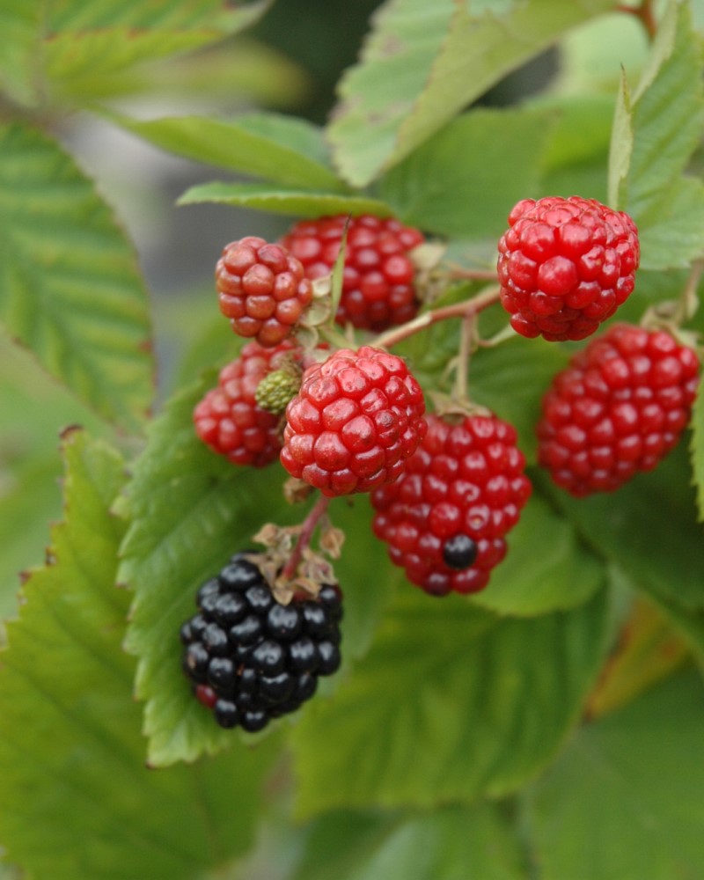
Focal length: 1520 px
sensor-to-green serrated leaf near (449, 705) distance (centimeters)	25.4
the large green leaf near (196, 548) range from camera (centimeters)	19.7
the ripe black blackberry near (258, 646) camera depth (centimeters)	18.5
viewer distance to the unripe red blackberry near (454, 504) (centimeters)	19.0
pixel (452, 657)/pixel (648, 177) closer to camera	pixel (648, 177)
true distance the ripe black blackberry near (258, 646) to the green serrated leaf near (449, 705) (centimeters)	7.7
